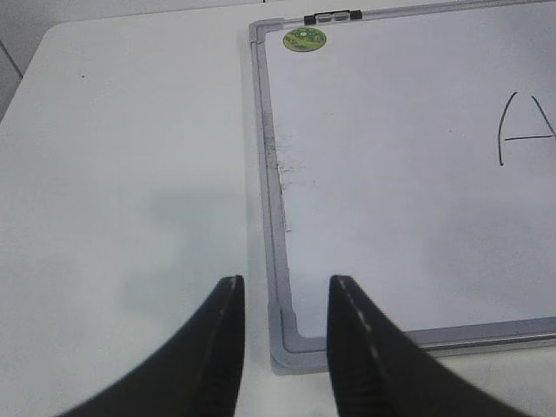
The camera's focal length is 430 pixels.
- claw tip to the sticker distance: 0.45 metres.
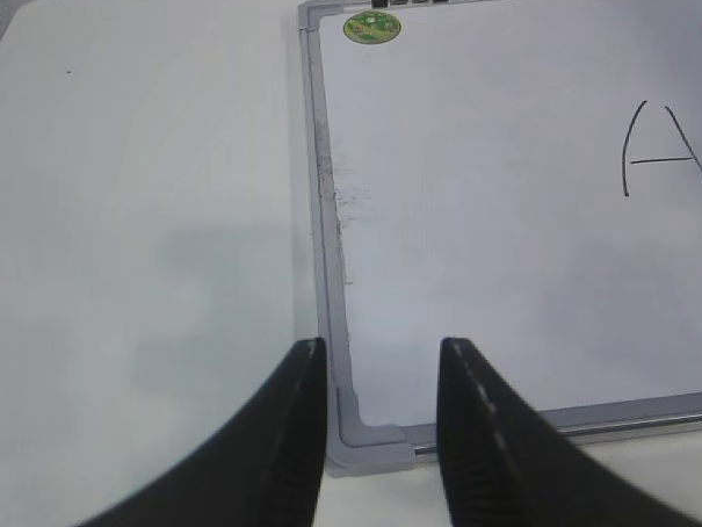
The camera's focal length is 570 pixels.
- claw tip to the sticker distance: 0.45 metres.
